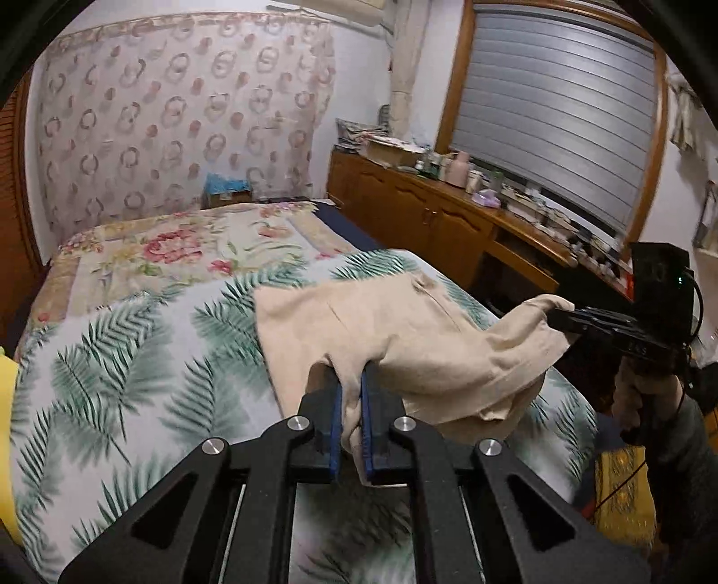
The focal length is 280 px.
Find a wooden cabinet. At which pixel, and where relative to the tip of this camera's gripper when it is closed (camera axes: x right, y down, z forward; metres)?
(426, 211), offset (0.425, -0.551, 1.350)

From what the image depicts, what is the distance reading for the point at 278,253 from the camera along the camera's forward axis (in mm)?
970

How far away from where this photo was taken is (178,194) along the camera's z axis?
1512 millimetres

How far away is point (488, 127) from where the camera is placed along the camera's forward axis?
1.418m

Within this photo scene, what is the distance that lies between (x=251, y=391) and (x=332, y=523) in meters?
0.133

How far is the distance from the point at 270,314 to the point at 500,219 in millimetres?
1255

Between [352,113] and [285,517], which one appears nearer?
[285,517]

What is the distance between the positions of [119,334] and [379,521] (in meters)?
0.316

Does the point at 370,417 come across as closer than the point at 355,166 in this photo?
Yes

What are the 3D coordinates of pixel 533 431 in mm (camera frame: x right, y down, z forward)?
(198, 139, 232)

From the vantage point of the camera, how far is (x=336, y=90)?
1695 millimetres

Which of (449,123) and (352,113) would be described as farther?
(352,113)

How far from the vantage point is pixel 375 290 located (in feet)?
1.148

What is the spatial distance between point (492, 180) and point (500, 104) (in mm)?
584

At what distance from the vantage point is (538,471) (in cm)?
19.0

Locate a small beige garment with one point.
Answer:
(377, 324)

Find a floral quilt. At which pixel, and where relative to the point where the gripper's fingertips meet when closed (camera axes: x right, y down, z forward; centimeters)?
[180,247], offset (-64.3, -24.2, 75.6)

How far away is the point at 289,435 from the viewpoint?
0.071 metres

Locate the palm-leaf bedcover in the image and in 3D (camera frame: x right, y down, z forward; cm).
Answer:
(135, 360), at (-21.9, 5.7, 21.4)

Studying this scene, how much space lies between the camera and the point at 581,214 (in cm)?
111.6

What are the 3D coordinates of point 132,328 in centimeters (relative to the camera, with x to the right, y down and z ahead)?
(-24.9, 2.9, 24.2)
